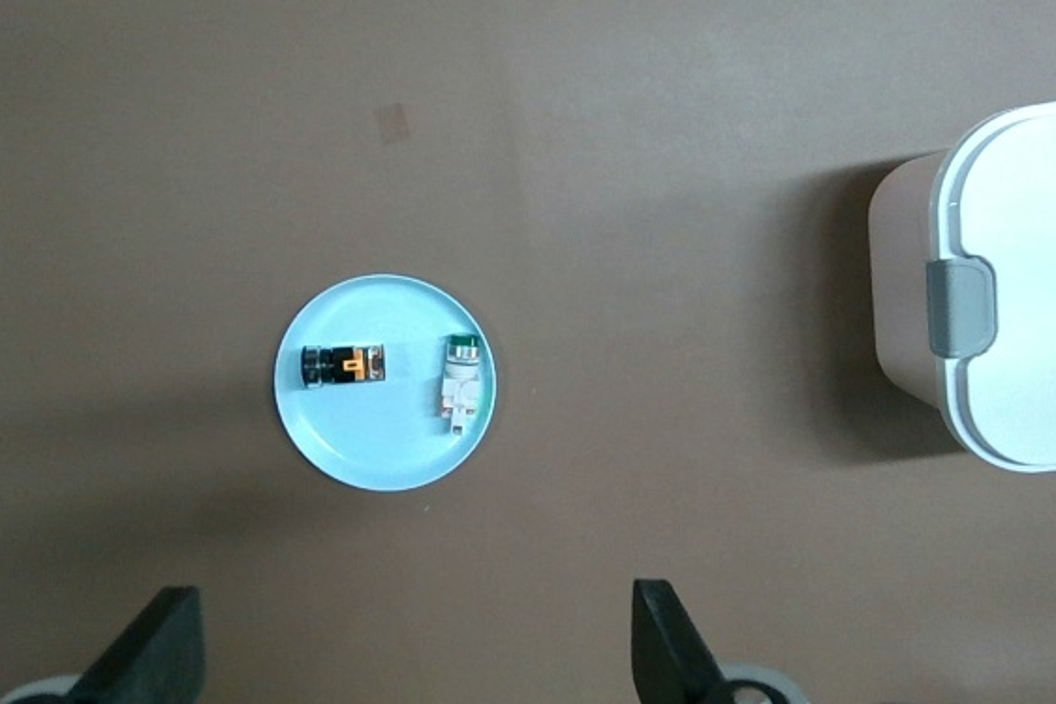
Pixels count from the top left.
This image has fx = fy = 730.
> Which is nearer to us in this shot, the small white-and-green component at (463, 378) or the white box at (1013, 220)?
That would be the white box.
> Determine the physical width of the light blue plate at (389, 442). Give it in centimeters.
That'd be about 18.5 cm.
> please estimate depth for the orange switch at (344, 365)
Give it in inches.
The camera is 23.6 in from the orange switch at (344, 365).
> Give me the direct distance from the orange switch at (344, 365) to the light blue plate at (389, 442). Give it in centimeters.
That's roughly 8.1 cm.
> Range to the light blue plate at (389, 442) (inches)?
It's about 24.7 in away.
